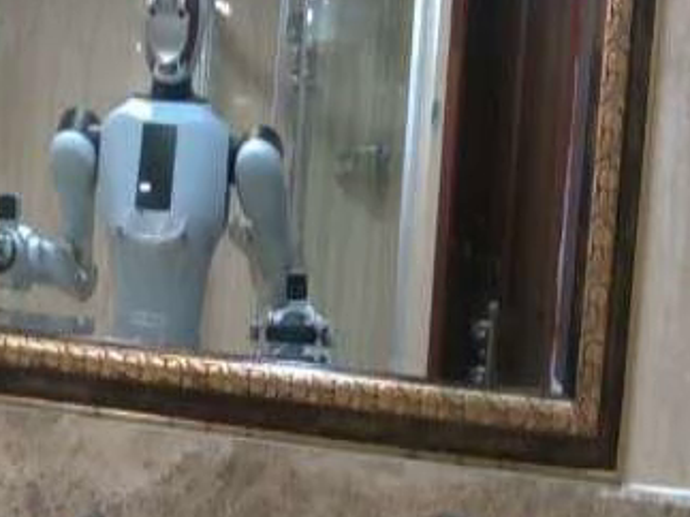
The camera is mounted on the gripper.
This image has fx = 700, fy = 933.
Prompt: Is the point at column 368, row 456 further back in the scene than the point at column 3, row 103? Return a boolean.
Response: False

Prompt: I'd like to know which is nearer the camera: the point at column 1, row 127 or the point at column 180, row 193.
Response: The closer one is the point at column 180, row 193.

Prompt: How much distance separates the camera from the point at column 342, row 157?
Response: 8.5 feet from the camera.

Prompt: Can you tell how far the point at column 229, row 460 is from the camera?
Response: Maybe 2.1 feet.

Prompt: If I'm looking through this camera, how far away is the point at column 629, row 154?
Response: It's roughly 2.2 feet from the lens.

